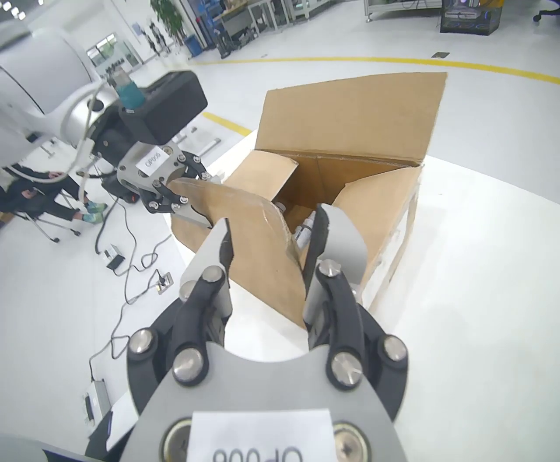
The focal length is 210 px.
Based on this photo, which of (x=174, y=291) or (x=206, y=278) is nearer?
(x=206, y=278)

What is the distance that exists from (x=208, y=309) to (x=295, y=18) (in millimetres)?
5494

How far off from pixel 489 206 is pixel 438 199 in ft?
0.273

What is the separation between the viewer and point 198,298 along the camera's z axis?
7.6 cm

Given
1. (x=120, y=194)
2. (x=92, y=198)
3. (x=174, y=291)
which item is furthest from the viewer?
(x=92, y=198)

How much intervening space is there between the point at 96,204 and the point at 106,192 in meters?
0.301

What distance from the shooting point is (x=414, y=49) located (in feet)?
6.294

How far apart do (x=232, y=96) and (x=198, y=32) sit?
3.397 metres

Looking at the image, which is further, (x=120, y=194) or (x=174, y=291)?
(x=120, y=194)

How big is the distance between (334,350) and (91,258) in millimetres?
2396

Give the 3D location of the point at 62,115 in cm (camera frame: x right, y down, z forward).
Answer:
(-21.0, -10.6, 19.1)

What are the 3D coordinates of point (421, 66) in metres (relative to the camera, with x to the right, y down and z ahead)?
(1.318, -1.382, 1.721)

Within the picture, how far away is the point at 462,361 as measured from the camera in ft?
0.831

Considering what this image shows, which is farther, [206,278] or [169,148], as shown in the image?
[169,148]

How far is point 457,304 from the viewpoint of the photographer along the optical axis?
29.3 centimetres

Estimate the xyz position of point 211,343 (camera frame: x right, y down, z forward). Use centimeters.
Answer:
(-1.9, 3.7, 6.2)

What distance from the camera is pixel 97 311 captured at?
1408 millimetres

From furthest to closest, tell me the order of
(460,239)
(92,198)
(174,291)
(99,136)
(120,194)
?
1. (92,198)
2. (120,194)
3. (174,291)
4. (460,239)
5. (99,136)

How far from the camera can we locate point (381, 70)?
1.888 m

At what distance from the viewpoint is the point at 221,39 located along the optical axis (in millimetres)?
4135

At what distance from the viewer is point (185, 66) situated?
15.113ft

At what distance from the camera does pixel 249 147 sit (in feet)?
2.521

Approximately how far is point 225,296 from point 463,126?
1.781 metres
